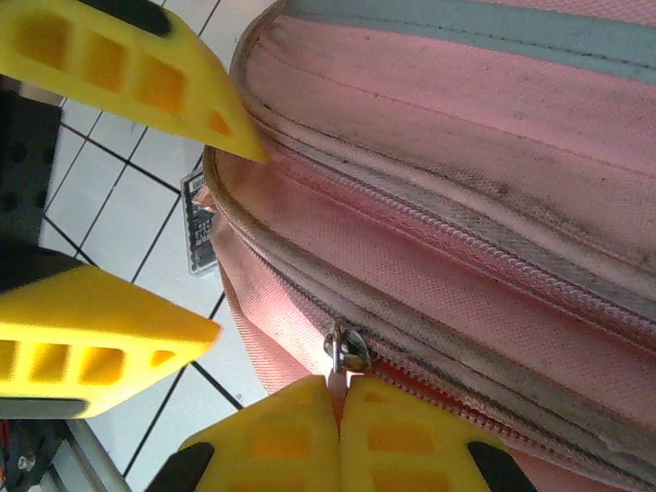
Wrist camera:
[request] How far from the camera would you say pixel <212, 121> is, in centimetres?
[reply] Close to 10.0 centimetres.
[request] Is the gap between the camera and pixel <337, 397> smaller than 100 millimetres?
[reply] Yes.
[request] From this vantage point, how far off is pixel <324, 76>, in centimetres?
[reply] Close to 12.9 centimetres.
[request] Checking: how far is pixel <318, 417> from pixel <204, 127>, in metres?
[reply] My estimate is 0.072 metres.
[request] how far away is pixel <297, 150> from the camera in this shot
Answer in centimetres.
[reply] Pixel <297, 150> sits about 11.3 centimetres away.
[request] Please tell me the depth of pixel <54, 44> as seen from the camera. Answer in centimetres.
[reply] About 8.3 centimetres from the camera.
